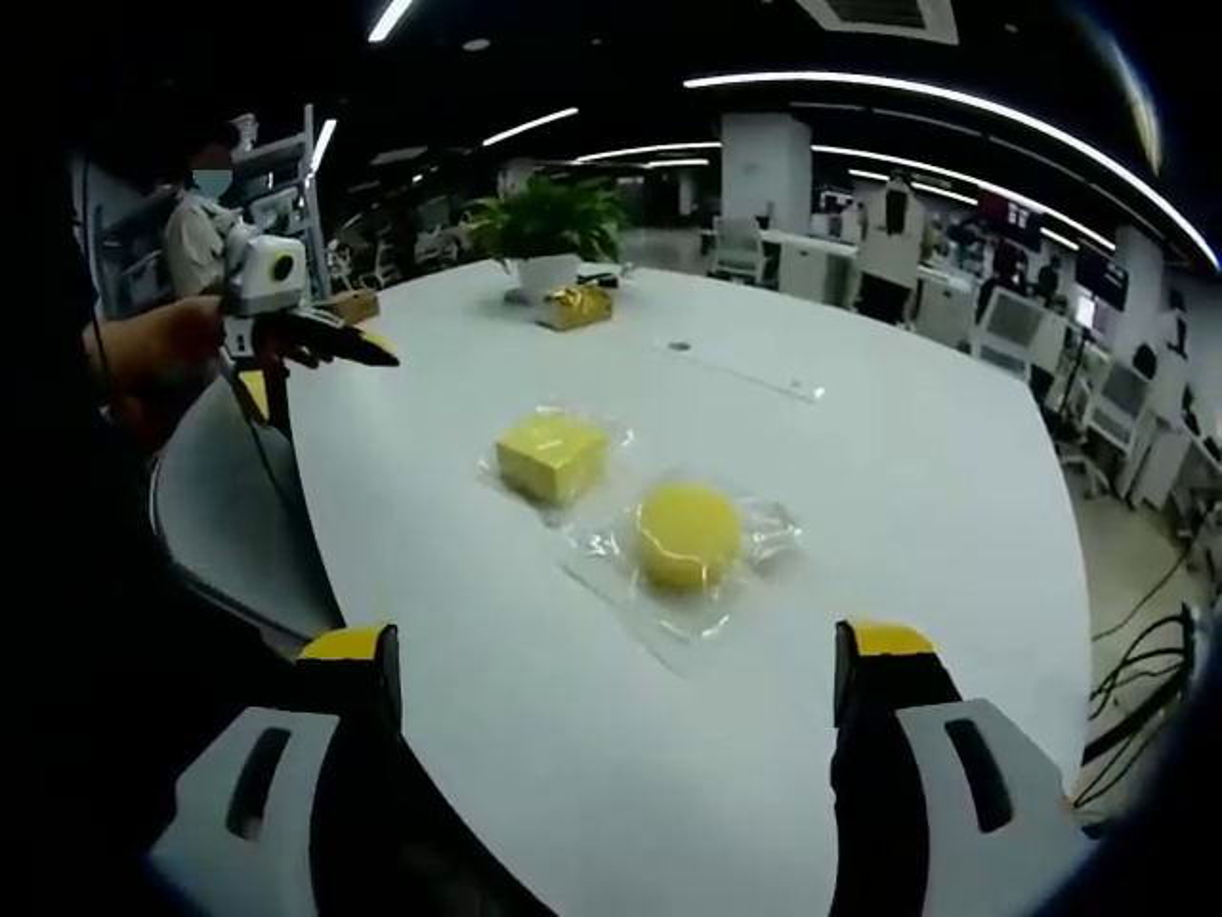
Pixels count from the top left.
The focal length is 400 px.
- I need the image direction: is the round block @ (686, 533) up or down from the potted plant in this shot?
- down
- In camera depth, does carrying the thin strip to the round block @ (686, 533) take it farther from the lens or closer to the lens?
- closer
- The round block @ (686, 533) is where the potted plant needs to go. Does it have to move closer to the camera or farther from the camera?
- closer
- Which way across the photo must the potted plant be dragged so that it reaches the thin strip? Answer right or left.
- right
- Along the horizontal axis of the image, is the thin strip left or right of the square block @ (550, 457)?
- right
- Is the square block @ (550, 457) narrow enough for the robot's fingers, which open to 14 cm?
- yes
